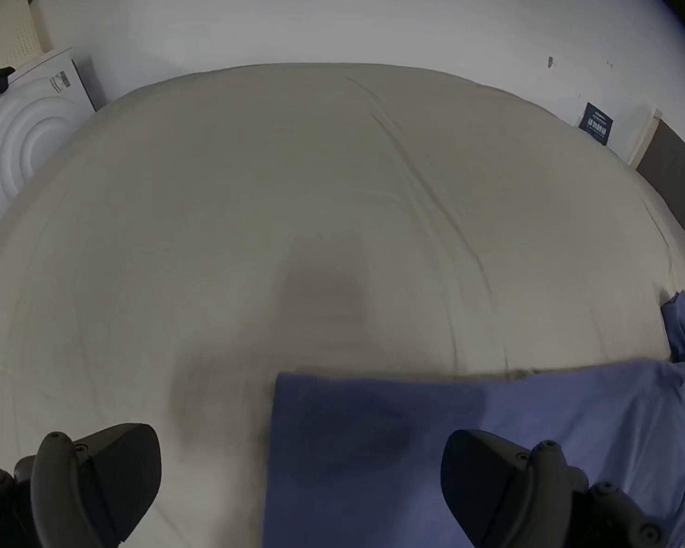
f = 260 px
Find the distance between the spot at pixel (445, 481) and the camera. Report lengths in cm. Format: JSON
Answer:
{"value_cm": 7.3}
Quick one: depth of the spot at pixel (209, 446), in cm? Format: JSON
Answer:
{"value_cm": 9.5}
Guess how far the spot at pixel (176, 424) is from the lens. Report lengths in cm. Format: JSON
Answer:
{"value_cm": 9.8}
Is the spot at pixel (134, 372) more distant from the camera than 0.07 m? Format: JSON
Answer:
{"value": true}
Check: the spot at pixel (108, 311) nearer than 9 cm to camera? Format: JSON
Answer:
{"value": false}
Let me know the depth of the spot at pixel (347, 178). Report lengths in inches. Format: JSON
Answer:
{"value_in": 8.3}
